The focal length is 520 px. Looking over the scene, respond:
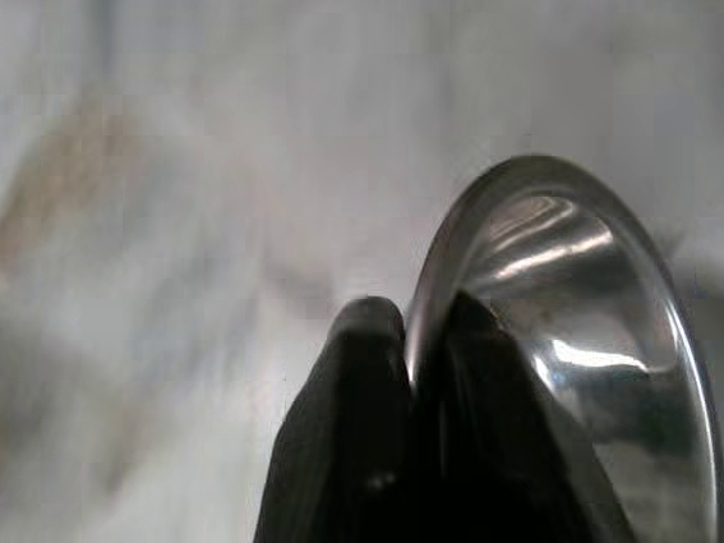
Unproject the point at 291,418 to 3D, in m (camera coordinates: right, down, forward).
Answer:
(-0.009, 0.019, 0.068)

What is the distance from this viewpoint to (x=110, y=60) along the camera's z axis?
70.2 centimetres

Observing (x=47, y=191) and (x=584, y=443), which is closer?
(x=584, y=443)

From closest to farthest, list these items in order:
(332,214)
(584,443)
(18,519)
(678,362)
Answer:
(584,443)
(678,362)
(332,214)
(18,519)

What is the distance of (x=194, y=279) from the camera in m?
0.671

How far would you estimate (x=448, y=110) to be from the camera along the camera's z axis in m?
0.630

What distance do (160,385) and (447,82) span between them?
1.759 ft

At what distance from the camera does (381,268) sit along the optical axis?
2.108 feet

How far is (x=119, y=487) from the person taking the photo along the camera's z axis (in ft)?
2.370

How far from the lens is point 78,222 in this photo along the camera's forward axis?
2.283ft

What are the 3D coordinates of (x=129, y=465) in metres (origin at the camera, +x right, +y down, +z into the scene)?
(-0.322, 0.269, 0.712)

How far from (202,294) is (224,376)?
109 millimetres

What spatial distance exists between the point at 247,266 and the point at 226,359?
0.405 ft

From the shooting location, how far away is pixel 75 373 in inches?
28.47

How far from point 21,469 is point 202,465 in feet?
1.059

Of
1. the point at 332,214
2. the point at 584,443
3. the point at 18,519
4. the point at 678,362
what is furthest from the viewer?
the point at 18,519

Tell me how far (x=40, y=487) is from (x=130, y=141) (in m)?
0.533

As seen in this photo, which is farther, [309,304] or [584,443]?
[309,304]

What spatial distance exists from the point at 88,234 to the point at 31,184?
0.112 metres

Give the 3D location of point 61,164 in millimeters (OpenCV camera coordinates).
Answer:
(-405, -145, 702)

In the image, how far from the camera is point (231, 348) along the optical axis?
2.184ft

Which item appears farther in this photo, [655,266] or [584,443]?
[655,266]

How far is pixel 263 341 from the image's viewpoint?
66.0cm
